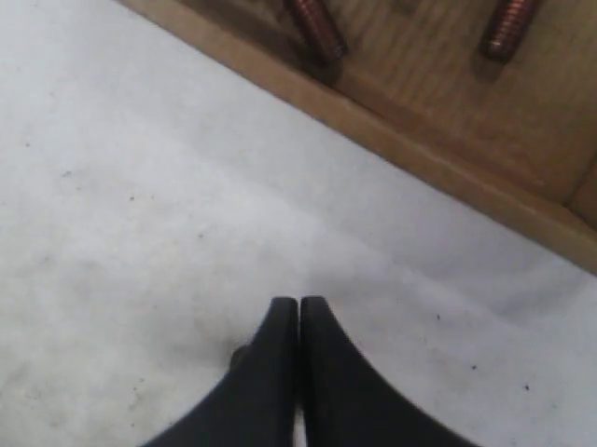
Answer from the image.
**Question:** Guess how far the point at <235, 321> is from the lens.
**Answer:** 142 millimetres.

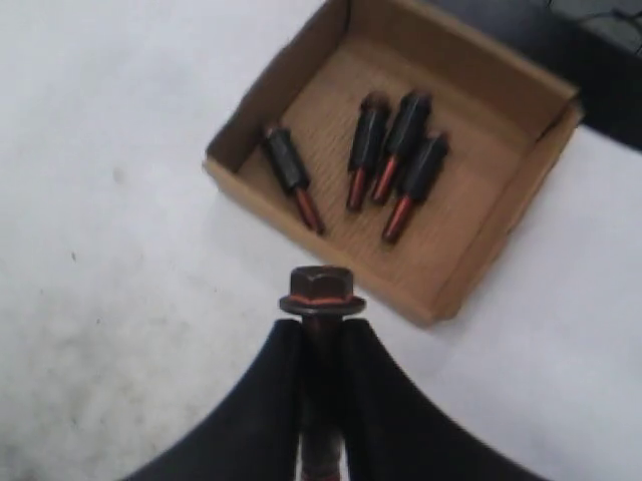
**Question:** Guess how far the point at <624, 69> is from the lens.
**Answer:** 334 millimetres.

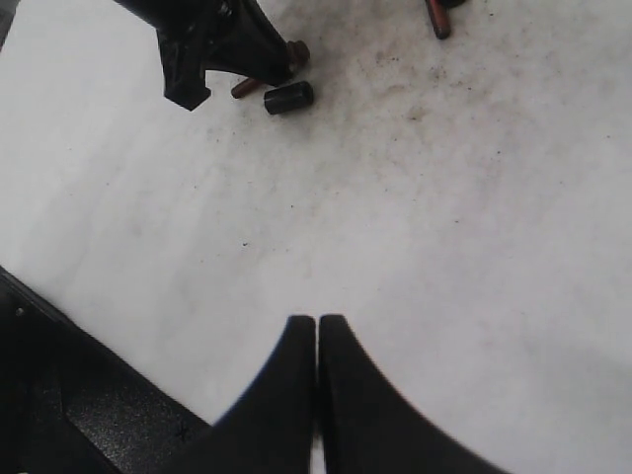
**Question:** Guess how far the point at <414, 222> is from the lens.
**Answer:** 293 millimetres.

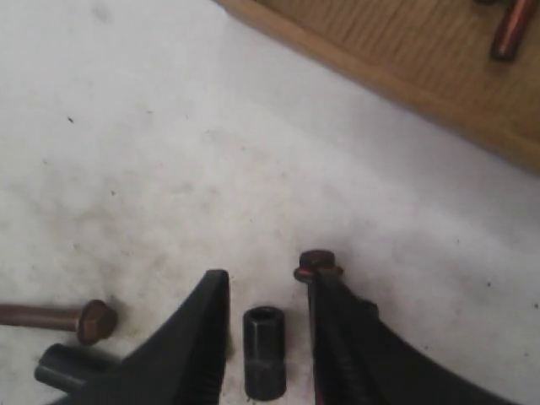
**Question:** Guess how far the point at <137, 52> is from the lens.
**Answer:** 190 millimetres.

